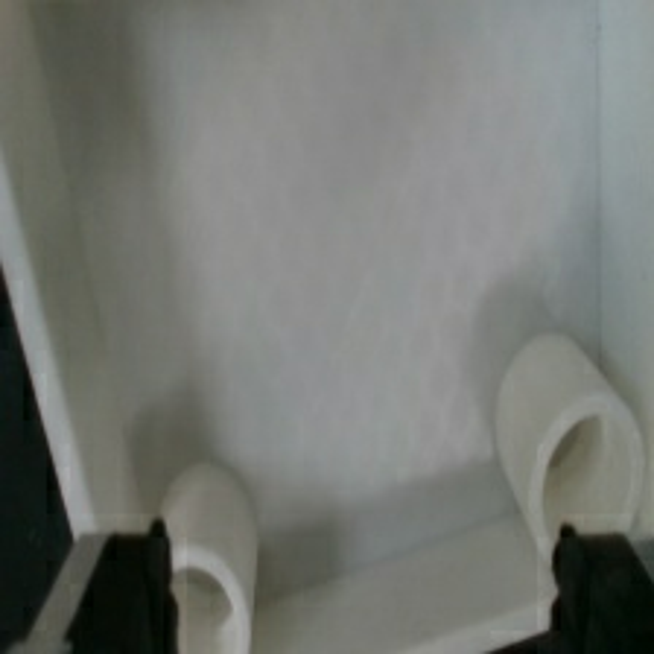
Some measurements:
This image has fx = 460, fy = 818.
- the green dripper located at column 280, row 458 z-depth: green dripper not found
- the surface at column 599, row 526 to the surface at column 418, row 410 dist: 60 mm
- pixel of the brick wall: not in view
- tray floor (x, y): column 351, row 264
